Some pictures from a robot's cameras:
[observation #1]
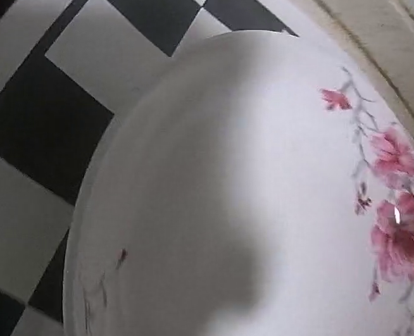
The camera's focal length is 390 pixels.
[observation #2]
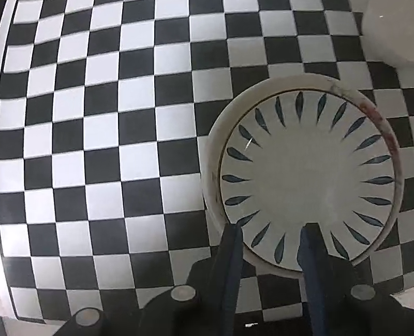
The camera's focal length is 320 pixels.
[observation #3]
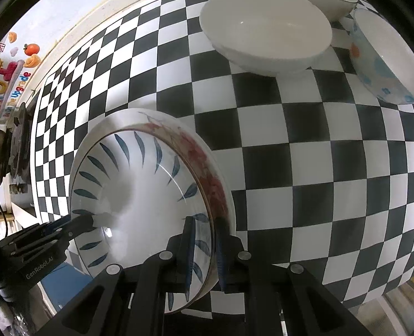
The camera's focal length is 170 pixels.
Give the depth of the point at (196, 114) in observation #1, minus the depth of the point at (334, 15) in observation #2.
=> -20.1 centimeters.
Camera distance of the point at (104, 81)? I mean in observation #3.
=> 19.8 centimeters.
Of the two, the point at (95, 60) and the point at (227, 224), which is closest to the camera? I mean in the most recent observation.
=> The point at (227, 224).
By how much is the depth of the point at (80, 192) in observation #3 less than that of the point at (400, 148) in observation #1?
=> 4.9 centimeters.
